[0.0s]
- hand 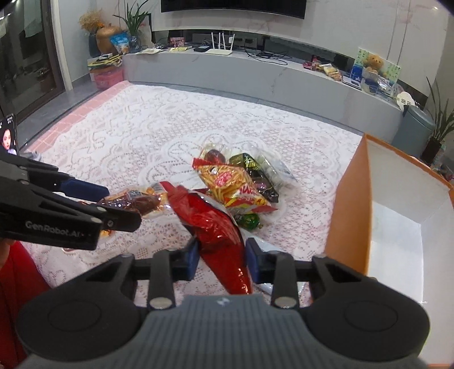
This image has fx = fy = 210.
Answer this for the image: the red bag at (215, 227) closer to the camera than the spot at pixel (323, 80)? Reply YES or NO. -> YES
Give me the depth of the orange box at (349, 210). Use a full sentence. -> From the lens, the orange box at (349, 210) is about 22.4 cm away.
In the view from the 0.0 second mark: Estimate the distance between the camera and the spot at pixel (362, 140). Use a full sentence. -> Measured from the camera, the spot at pixel (362, 140) is 25.1 cm away.
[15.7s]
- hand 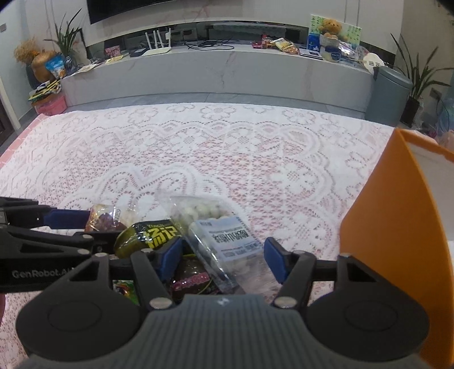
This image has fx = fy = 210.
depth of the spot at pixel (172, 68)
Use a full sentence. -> The distance between the lens and the spot at pixel (172, 68) is 119.9 cm.
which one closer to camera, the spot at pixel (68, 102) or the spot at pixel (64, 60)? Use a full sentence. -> Between the spot at pixel (68, 102) and the spot at pixel (64, 60), the lens is nearest to the spot at pixel (64, 60).
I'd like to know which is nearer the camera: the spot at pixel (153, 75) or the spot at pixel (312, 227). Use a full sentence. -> Of the spot at pixel (153, 75) and the spot at pixel (312, 227), the one in front from the camera's view is the spot at pixel (312, 227).
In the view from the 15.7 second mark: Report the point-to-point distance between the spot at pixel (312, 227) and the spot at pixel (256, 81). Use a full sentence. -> Measured point to point, the spot at pixel (312, 227) and the spot at pixel (256, 81) are 125.2 cm apart.
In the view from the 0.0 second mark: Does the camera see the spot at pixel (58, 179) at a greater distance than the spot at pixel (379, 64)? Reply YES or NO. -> NO
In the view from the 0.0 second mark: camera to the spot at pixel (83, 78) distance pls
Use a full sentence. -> The spot at pixel (83, 78) is at a depth of 194.8 cm.
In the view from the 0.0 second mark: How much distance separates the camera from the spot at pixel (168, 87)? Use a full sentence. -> Along the camera's viewing axis, the spot at pixel (168, 87) is 161.8 cm out.
